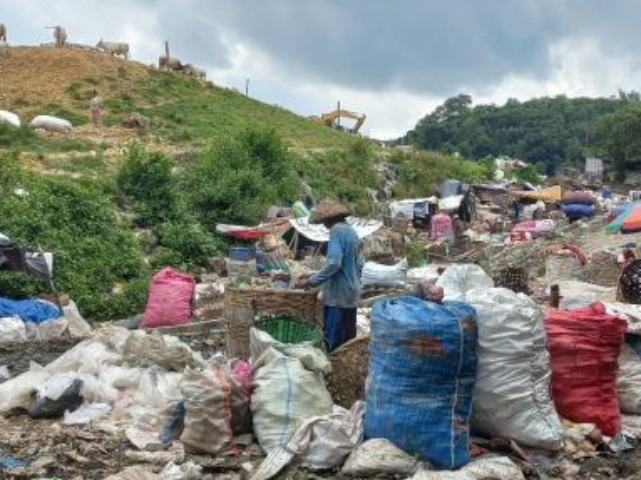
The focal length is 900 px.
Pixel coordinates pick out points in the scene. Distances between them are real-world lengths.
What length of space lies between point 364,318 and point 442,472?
339 cm

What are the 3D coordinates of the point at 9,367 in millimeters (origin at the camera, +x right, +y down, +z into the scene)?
(-2644, 1082, 7838)

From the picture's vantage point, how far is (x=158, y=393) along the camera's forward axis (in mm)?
5563

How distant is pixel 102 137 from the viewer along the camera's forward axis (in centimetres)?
2579

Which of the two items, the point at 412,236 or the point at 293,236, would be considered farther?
the point at 412,236

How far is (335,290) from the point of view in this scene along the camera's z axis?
6.09 metres

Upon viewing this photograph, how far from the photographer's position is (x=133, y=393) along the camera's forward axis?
5.66 m

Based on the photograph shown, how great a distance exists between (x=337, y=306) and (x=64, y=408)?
1841mm

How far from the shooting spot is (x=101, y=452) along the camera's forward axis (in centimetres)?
485

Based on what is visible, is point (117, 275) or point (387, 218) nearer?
point (117, 275)

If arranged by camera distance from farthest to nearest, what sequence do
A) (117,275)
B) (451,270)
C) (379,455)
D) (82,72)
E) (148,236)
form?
(82,72) > (148,236) > (117,275) > (451,270) > (379,455)

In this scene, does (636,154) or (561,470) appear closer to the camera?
(561,470)

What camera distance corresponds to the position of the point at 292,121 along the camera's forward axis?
37.4 metres

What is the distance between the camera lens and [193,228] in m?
18.8

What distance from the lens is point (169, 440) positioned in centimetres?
489

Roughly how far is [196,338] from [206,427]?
4258 mm

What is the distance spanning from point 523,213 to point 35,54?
1843 centimetres

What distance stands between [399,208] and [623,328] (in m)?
21.8

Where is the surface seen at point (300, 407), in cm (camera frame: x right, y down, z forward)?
(-11, 89, 482)

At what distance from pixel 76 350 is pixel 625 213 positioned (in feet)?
37.2

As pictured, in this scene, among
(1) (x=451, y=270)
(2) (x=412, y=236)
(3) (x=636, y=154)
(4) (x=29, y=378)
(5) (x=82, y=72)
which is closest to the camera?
(4) (x=29, y=378)

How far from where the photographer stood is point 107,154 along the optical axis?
78.3 ft

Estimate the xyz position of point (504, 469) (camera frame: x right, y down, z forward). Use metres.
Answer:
(0.88, 1.09, 4.24)
